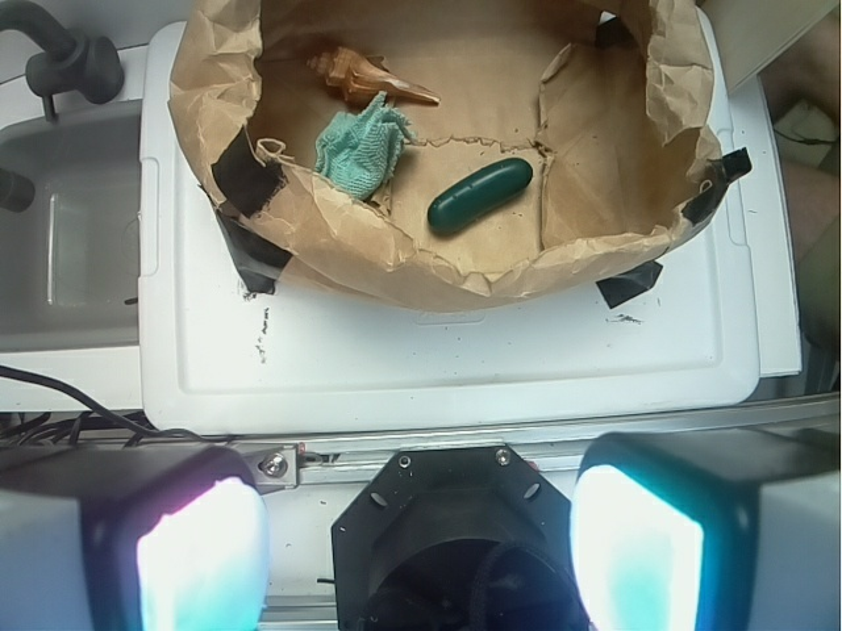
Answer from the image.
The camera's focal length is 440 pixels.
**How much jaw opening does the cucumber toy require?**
2.6 cm

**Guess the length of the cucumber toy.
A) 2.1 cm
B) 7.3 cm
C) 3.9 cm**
B

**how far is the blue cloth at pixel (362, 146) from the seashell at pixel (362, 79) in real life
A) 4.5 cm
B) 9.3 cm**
A

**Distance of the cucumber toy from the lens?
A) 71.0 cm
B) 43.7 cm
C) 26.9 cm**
C

